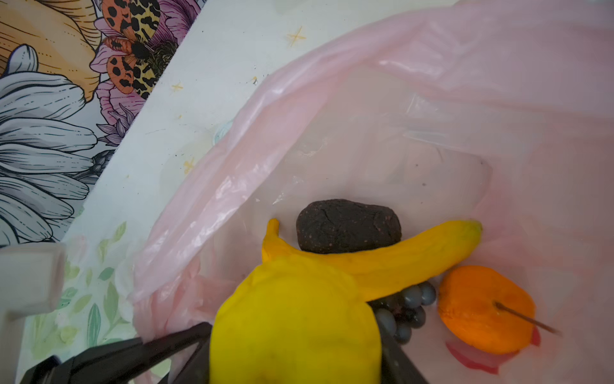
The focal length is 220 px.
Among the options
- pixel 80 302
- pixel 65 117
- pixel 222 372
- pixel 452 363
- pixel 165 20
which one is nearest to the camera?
pixel 222 372

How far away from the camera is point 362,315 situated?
0.077 metres

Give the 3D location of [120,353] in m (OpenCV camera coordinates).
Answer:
(-0.110, 0.085, 0.130)

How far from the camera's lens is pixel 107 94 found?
36.4 cm

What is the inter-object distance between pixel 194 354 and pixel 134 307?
0.086m

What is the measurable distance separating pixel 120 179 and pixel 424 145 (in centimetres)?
41.4

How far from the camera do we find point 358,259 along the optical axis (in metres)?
0.152

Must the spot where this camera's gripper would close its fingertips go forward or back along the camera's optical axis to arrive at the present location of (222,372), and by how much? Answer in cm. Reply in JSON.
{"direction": "back", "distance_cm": 2.8}

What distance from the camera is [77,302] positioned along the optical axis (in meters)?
0.298

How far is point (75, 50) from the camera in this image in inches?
12.46

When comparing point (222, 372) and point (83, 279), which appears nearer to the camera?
point (222, 372)

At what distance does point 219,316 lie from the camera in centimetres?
7.5

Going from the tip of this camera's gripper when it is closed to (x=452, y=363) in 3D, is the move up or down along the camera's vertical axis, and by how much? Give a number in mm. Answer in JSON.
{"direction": "down", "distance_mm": 68}

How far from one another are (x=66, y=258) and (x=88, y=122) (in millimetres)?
206

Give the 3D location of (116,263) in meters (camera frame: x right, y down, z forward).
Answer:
(-0.252, 0.076, 0.293)

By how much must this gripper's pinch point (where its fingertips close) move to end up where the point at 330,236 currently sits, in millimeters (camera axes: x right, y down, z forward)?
(24, -25, 76)

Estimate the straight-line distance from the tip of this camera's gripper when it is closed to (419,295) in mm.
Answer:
113

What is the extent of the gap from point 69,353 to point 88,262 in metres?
0.108

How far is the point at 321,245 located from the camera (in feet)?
0.557

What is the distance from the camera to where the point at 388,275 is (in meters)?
0.149

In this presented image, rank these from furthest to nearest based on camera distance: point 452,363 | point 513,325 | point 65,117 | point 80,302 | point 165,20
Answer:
point 165,20 → point 65,117 → point 80,302 → point 452,363 → point 513,325

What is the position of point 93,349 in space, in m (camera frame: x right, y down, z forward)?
(-0.129, 0.085, 0.134)

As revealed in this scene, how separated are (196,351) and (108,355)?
0.101m

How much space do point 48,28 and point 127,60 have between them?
9.0cm

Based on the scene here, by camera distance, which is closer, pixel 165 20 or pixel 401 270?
pixel 401 270

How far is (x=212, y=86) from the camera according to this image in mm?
316

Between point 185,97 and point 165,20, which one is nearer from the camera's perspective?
point 185,97
